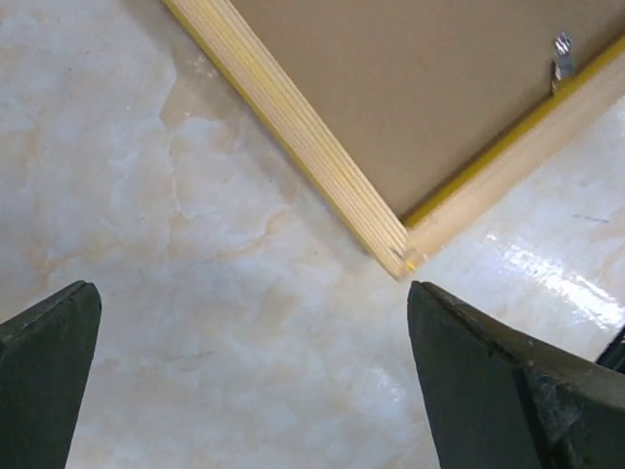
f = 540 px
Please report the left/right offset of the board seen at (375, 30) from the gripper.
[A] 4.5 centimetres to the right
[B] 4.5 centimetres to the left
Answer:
A
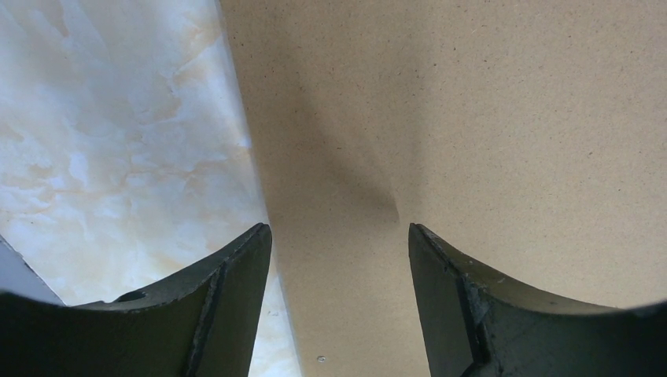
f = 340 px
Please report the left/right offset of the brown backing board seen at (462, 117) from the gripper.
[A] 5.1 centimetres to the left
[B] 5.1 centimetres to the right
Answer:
B
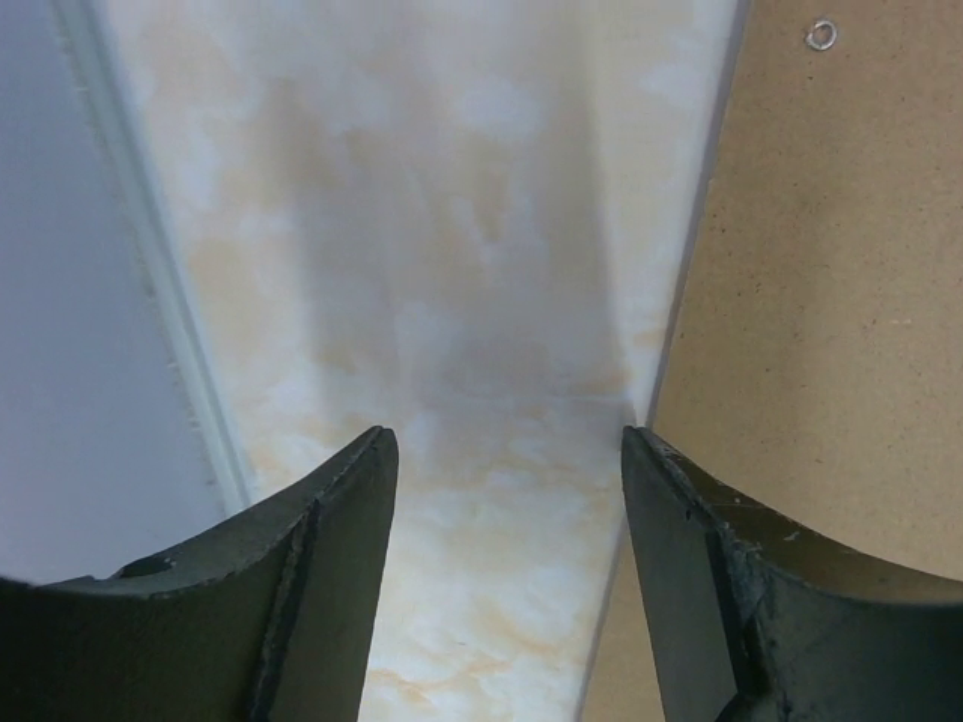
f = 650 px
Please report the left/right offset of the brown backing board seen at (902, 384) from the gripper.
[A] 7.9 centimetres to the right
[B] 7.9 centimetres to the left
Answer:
A
